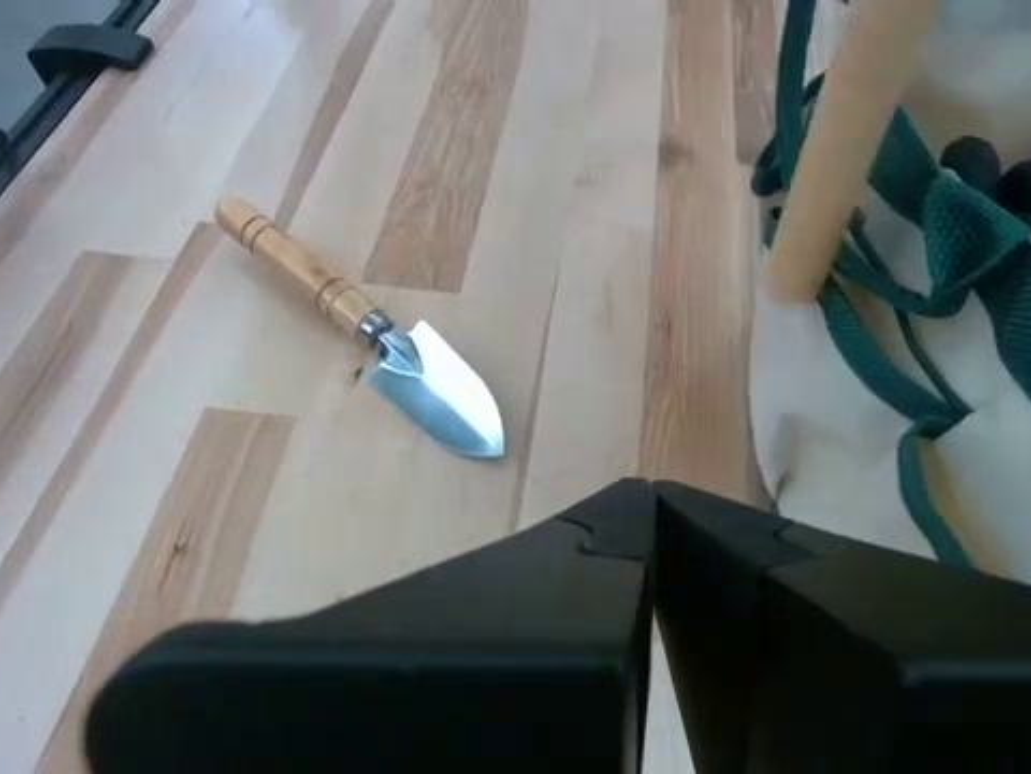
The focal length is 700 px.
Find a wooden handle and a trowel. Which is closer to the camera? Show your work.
Wooden handle: at (873, 67), depth ~ 14.8 cm
Trowel: at (424, 377), depth ~ 28.7 cm
Comparison: 14.8 < 28.7
Answer: wooden handle
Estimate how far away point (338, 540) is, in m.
0.255
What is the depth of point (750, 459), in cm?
28.5
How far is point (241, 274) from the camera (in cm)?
31.9
